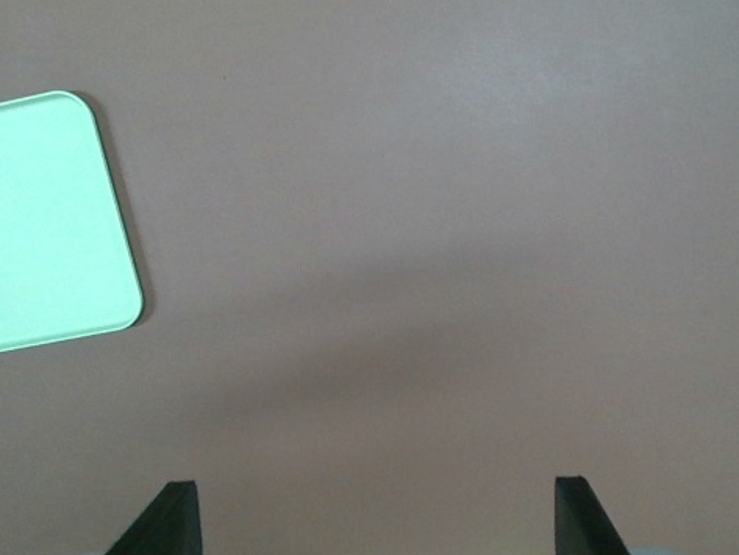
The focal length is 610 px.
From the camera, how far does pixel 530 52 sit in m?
0.595

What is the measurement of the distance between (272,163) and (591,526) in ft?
1.905

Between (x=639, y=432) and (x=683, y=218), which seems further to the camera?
(x=639, y=432)

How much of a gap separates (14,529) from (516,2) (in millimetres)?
856

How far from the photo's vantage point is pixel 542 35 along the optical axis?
59.0 centimetres

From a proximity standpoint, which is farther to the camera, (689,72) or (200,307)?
(200,307)

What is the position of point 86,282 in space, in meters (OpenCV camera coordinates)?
(-0.318, 0.005, 0.709)

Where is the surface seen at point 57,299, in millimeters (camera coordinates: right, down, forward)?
(-356, 25, 718)

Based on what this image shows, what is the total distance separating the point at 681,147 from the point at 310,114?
386 millimetres

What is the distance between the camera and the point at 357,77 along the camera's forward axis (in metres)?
0.624

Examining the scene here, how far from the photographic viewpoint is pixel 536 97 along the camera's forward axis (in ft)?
1.977

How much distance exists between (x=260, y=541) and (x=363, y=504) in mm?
138

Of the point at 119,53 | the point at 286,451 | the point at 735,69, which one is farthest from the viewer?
the point at 286,451

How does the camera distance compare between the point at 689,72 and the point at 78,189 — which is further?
the point at 78,189

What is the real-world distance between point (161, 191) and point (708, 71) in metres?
0.586

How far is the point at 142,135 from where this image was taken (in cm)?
66.7

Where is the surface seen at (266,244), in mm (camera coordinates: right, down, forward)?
(-111, -36, 673)

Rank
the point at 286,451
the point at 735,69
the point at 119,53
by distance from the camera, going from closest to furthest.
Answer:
the point at 735,69 → the point at 119,53 → the point at 286,451

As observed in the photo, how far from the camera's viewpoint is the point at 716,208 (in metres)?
0.599

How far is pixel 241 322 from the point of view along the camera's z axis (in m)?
0.695

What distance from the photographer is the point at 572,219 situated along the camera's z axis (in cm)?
62.2

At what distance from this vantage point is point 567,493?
0.448ft

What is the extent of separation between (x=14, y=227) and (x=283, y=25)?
37.9cm
